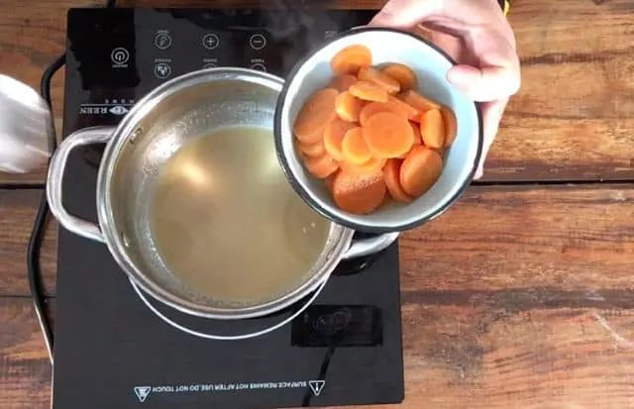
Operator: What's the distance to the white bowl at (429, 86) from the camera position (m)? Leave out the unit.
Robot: 0.997
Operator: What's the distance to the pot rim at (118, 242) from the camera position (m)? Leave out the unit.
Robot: 1.003
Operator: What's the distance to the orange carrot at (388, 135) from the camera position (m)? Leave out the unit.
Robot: 0.963
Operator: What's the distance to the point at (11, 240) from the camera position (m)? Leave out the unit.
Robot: 1.095
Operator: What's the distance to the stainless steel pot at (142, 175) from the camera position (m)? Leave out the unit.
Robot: 1.080
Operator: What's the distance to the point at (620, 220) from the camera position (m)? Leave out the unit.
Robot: 1.124
